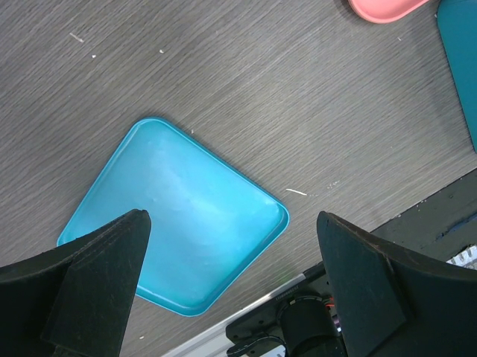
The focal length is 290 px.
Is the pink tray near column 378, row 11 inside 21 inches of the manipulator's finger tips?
yep

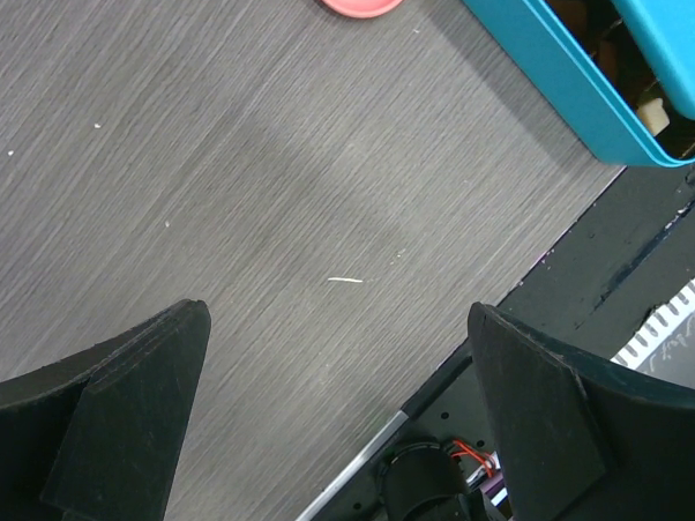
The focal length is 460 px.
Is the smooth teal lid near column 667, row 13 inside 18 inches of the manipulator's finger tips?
yep

